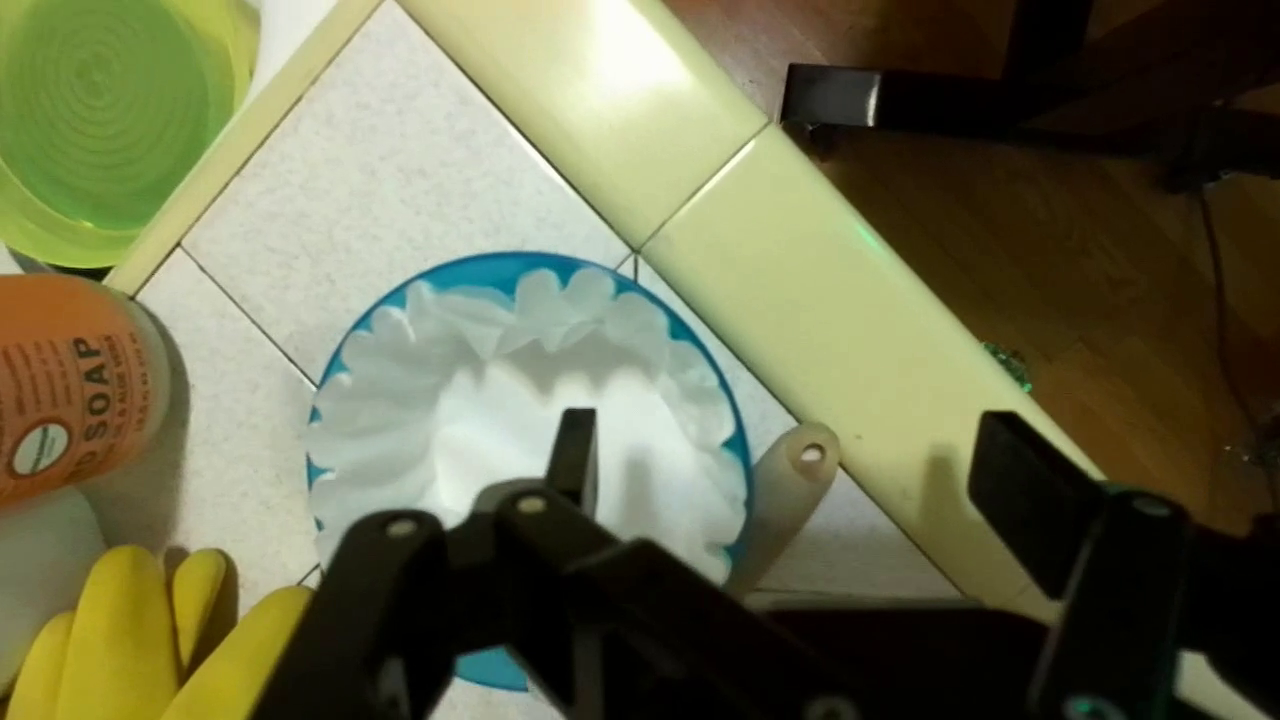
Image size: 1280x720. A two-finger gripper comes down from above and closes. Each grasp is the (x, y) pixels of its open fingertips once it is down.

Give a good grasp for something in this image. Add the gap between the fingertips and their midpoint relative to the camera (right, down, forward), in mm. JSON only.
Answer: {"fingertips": [[554, 386], [562, 217]], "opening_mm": 48, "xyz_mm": [-25, -17, 209]}

